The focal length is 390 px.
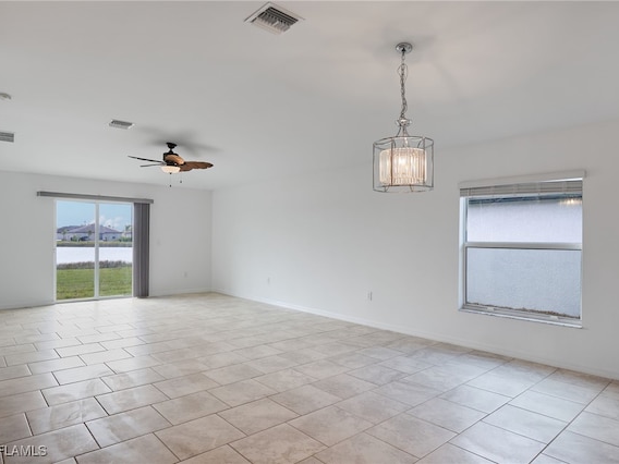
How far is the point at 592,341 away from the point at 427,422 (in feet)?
7.04

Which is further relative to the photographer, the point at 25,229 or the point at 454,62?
the point at 25,229

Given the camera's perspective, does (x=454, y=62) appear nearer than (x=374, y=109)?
Yes

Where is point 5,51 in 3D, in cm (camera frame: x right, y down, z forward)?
(-193, -115, 257)

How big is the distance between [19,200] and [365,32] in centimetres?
728

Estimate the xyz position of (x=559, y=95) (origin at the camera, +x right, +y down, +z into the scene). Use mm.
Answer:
(1998, -1092, 3087)

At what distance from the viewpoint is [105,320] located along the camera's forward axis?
6.08 metres

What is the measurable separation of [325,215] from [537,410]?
413 cm

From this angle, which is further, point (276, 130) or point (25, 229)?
point (25, 229)

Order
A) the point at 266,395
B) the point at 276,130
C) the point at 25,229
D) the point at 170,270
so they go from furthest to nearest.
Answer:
the point at 170,270 → the point at 25,229 → the point at 276,130 → the point at 266,395

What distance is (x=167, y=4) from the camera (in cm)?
202

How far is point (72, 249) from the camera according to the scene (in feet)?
25.3

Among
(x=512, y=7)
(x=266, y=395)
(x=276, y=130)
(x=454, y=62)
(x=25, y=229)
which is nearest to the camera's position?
(x=512, y=7)

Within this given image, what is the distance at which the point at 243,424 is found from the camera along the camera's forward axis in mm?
2729

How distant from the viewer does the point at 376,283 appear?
5623 millimetres

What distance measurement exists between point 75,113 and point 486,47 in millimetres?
3587

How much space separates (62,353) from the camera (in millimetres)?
4363

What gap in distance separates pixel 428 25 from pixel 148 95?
7.49 feet

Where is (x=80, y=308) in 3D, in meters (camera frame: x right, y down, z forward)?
(-4.03, 1.35, 7.04)

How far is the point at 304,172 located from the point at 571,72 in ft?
14.7

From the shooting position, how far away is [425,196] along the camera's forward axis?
505 centimetres

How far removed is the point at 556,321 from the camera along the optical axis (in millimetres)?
3992

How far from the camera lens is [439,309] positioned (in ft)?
16.0
